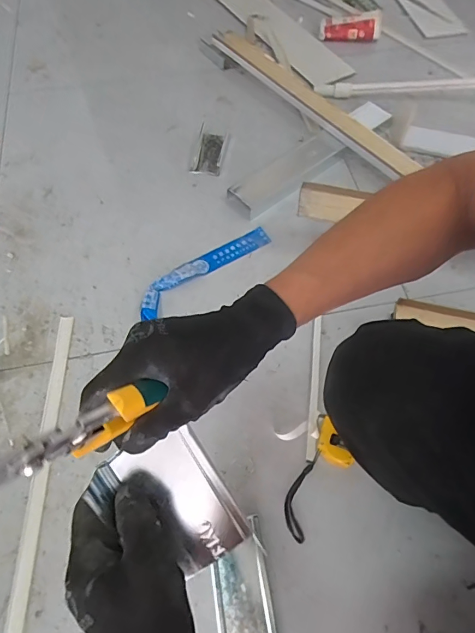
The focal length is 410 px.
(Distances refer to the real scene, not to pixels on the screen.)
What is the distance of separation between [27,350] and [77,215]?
29.5 cm

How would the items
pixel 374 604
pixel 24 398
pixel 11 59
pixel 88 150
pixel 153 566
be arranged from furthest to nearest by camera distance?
pixel 11 59, pixel 88 150, pixel 24 398, pixel 374 604, pixel 153 566

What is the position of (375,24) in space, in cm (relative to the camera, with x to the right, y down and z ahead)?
(34.7, -73.1, 102.3)

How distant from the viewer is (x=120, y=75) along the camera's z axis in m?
0.981

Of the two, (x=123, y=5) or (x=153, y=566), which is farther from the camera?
(x=123, y=5)

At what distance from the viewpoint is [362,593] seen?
1.833ft

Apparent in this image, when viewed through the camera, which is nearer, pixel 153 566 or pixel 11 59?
pixel 153 566

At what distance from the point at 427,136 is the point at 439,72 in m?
0.246

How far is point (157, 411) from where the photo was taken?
27.4 cm

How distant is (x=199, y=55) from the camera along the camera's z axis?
3.352 ft

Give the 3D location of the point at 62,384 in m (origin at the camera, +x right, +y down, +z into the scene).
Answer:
(-0.292, 0.114, 0.681)

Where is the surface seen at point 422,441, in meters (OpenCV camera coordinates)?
(0.136, 0.092, 0.299)

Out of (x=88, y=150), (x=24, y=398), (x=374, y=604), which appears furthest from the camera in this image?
(x=88, y=150)

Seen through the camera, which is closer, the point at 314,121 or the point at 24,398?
the point at 24,398

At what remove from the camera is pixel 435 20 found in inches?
42.00

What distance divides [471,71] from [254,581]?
1264 millimetres

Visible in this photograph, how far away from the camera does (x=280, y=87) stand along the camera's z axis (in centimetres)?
91.9

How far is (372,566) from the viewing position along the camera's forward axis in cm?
57.1

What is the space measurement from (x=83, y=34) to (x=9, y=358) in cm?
84.3

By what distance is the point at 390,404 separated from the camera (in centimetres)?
30.1

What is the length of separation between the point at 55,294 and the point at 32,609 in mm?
480

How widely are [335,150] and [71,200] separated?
1.908 feet

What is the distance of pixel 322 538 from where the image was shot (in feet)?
1.941
